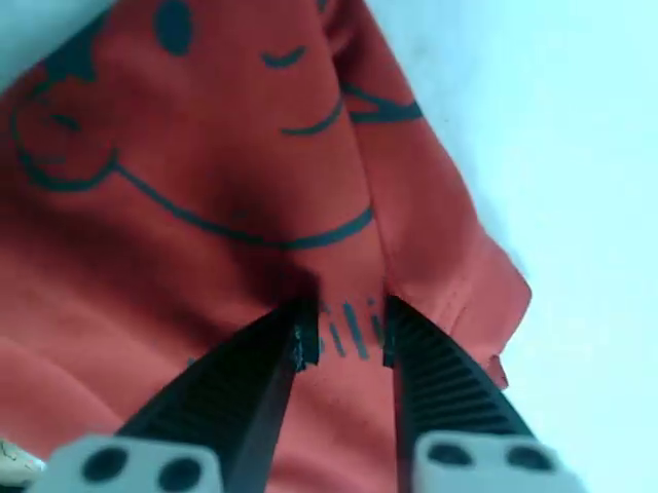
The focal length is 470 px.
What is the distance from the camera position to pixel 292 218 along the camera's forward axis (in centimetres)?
12.2

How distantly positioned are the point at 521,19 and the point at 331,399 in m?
0.118

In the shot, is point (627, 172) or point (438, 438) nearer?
point (438, 438)

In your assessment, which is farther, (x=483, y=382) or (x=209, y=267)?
(x=209, y=267)

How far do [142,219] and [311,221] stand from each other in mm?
45

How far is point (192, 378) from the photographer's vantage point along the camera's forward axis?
0.098m

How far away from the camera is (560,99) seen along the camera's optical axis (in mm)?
120

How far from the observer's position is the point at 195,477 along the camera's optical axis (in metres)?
0.072

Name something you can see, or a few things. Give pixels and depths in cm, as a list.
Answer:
- red shirt [206,216]: 12.5 cm

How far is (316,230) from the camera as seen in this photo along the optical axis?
0.122 metres

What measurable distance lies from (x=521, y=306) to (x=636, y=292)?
0.119 ft

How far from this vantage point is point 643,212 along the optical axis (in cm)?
13.3

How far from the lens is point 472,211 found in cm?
12.9

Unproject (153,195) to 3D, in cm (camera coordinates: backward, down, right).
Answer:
(-12.2, -1.1, -4.4)

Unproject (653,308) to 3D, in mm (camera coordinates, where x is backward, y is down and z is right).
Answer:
(-148, 22, 105)

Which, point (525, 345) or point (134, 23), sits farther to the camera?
point (525, 345)

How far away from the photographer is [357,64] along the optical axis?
0.114 m

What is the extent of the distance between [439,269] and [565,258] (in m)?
0.043
